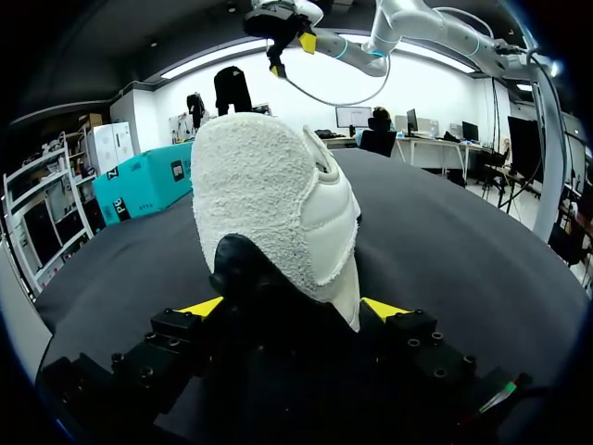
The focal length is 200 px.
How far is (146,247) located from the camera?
0.236 metres

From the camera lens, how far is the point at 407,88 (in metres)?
2.445

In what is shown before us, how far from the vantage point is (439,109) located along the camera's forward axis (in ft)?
8.377

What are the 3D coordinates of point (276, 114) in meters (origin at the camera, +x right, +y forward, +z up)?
(-0.296, 2.758, 1.805)

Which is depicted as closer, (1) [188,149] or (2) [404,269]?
(2) [404,269]

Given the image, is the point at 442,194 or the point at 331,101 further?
the point at 331,101

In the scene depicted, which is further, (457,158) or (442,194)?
(457,158)

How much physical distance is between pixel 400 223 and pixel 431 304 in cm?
12.1

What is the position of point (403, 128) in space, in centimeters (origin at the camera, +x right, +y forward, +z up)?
(190.5, 273.9, 173.7)

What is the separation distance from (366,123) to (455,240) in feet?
10.433

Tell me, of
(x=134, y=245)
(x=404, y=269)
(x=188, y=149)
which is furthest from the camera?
(x=188, y=149)

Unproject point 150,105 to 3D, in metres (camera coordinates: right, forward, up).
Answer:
(-2.760, 2.410, 2.331)

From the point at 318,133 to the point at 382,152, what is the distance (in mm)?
972

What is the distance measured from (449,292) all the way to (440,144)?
11.943 feet

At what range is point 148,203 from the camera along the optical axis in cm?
38.7

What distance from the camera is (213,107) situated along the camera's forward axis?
8.831 feet

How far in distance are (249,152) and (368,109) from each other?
334.3 centimetres

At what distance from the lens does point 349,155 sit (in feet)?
2.386

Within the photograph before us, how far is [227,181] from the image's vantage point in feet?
0.216

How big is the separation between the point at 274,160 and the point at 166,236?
0.279m

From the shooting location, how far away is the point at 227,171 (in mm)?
65

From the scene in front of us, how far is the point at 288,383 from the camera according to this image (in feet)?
0.211

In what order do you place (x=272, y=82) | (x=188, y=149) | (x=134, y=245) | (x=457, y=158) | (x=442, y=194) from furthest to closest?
1. (x=457, y=158)
2. (x=272, y=82)
3. (x=188, y=149)
4. (x=442, y=194)
5. (x=134, y=245)
